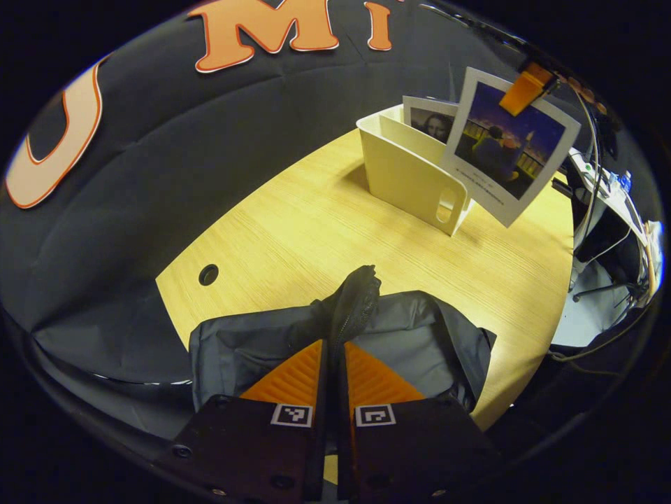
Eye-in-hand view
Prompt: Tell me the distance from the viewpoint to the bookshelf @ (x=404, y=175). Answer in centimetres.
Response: Approx. 36.9 centimetres.

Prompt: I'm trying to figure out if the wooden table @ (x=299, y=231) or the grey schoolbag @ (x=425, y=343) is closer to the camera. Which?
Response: The grey schoolbag.

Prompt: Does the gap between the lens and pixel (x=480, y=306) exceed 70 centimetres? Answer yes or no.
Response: No.

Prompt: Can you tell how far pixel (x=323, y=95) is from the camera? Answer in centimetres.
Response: Approx. 47.6 centimetres.

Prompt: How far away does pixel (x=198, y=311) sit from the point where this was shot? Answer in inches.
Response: Approx. 15.0 inches.

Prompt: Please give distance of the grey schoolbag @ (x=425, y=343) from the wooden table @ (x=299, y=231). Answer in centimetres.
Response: Approx. 34.1 centimetres.

